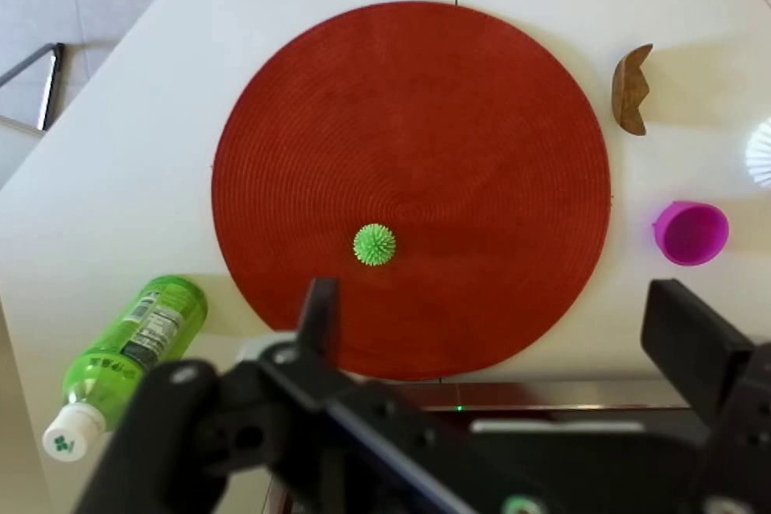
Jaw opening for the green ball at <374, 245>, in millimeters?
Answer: about 39 millimeters
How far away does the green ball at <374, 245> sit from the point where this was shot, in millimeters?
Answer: about 514 millimeters
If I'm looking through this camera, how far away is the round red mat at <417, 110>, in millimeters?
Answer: about 509 millimeters
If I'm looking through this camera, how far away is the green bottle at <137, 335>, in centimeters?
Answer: about 46.4 centimeters
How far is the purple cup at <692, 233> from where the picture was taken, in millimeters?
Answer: about 525 millimeters
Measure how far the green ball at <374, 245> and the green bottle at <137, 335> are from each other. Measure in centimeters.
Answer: about 21.1 centimeters
